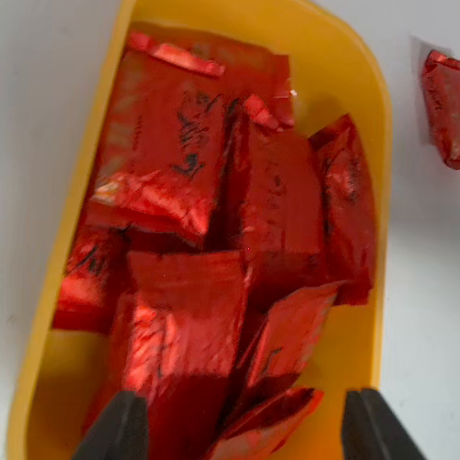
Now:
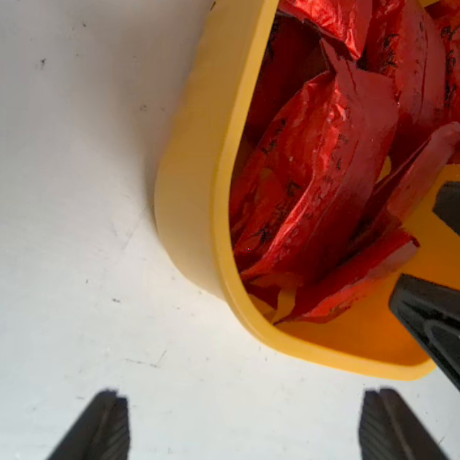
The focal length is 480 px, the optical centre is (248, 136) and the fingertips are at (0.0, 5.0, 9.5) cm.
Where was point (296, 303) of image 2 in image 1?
out of view
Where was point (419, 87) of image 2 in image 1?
[277, 246]
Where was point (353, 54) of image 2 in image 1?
[192, 237]
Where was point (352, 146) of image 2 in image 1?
[171, 351]
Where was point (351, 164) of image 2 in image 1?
[177, 365]
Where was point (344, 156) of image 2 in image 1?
[162, 363]
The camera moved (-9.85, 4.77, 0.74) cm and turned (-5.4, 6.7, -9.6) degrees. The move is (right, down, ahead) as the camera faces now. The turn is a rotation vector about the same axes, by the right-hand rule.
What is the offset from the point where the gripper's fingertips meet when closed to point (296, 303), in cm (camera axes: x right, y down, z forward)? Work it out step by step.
Same point in image 1: out of view, so can't triangulate
Depth by eye ≈ 19.0 cm
Right of the camera ≈ 1.9 cm
Down from the camera ≈ 6.2 cm
From the fingertips = (right, down, depth) − fingertips = (1.9, 6.2, 19.0) − (0.0, 5.0, 9.5) = (1.9, 1.2, 9.5) cm
Would the fingertips close on that exact spot? no
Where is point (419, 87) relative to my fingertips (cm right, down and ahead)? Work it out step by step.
Same point in image 1: (277, 246)
Lens distortion: small
With the camera's turn undone = (277, 246) rotated by (5.4, -6.7, 9.6) degrees = (206, 198)
Disparity in x = 206 − 419 = -213 px
Pixels from centre = 206 − 248 = -42 px
Depth = (focal length × move right − pixels from centre × move ahead) ÷ disparity = (480 × (-9.85) − (-42) × 0.74) ÷ (-213) = (-4728 − (-31.08)) ÷ (-213) = -4696.92 ÷ (-213) = 22.1 cm
Right of the camera ≈ 7.9 cm
Down from the camera ≈ -2.1 cm
From the fingertips = (right, down, depth) − fingertips = (7.9, -2.1, 22.1) − (0.0, 5.0, 9.5) = (7.9, -7.1, 12.6) cm
Would the fingertips close on that exact spot? no
